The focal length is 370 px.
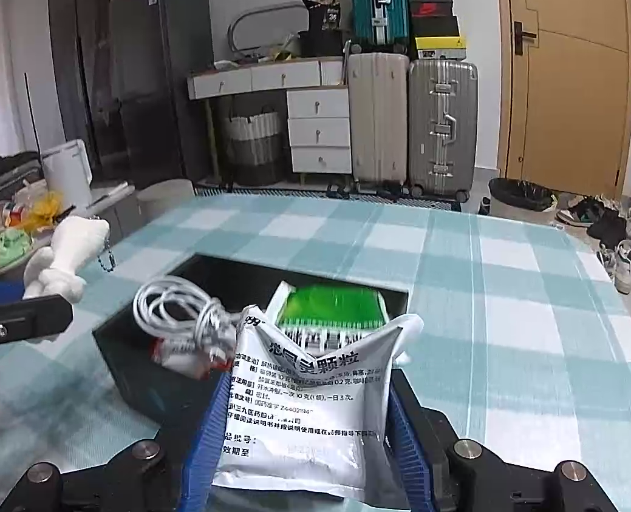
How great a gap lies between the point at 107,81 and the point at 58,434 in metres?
2.739

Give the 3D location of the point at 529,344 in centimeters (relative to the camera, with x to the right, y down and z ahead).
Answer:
(19.1, 7.5, 28.5)

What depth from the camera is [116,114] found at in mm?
2280

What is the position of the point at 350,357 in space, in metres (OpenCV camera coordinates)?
(0.011, 0.032, 0.115)

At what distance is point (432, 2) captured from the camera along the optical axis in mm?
1552

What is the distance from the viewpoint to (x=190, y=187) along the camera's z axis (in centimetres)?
173.0

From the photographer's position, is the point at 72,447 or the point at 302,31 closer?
the point at 72,447

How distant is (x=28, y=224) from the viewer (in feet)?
2.586

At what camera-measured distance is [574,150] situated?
6.217ft

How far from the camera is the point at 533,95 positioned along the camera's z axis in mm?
1846

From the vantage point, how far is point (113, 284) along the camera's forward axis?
0.410m

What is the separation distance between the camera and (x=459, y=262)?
0.418 m

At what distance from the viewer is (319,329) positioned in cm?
18.7

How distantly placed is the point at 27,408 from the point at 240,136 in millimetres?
2034

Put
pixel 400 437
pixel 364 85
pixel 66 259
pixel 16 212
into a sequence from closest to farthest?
pixel 400 437, pixel 66 259, pixel 16 212, pixel 364 85

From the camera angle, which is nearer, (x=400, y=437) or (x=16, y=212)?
(x=400, y=437)

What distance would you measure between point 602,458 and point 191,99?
2.429 meters

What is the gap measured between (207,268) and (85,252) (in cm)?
12.2

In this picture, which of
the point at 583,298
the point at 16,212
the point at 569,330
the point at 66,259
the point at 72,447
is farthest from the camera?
the point at 16,212

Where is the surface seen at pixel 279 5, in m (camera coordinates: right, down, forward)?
(-0.215, -1.584, 1.954)

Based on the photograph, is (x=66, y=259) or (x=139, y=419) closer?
(x=66, y=259)

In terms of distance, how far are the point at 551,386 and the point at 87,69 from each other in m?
3.098

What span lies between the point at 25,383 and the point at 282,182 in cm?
206.1
